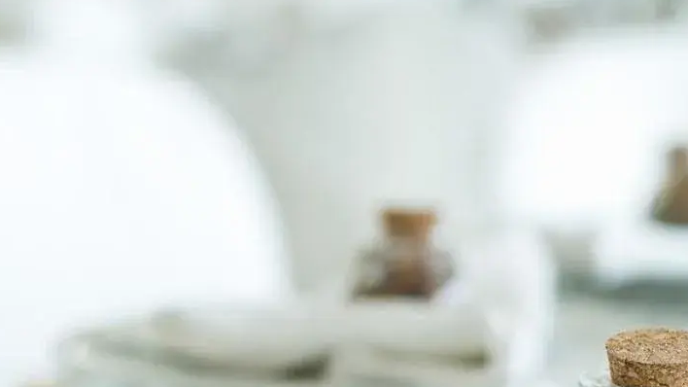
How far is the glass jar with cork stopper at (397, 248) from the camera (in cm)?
100.5
